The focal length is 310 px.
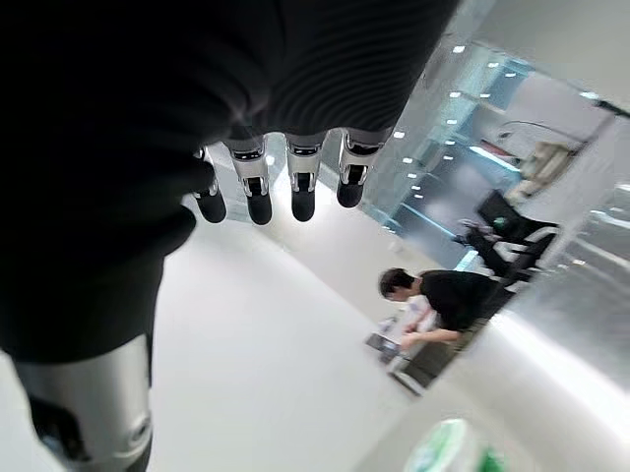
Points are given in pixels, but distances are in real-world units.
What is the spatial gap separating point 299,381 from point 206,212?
98.1 cm

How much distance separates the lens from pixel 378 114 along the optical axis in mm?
87

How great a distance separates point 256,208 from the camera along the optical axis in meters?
0.211

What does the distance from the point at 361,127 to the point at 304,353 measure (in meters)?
1.187

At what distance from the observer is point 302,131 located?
0.091m

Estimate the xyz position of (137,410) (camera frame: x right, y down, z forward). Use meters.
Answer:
(-0.041, 0.041, 0.079)

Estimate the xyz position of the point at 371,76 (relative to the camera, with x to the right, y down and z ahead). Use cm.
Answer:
(1.7, -4.1, 7.2)

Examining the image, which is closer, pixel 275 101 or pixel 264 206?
pixel 275 101

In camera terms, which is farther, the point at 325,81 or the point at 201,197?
the point at 201,197

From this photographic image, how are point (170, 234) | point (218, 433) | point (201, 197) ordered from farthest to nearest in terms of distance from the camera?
point (218, 433) → point (201, 197) → point (170, 234)

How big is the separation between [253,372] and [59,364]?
39.28 inches

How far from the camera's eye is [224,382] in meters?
0.908

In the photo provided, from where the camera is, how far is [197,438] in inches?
29.85

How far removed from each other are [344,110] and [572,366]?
42.2 cm

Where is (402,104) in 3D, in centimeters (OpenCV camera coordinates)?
(2.8, -4.1, 8.7)

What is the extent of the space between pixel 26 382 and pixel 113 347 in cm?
1.9

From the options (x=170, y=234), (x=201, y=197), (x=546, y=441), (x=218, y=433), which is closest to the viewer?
(x=170, y=234)

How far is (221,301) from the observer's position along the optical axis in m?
1.152

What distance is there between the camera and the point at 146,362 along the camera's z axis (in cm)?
8.0

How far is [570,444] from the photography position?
0.260 m

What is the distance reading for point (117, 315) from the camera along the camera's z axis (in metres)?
0.066

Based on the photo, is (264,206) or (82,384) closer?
(82,384)
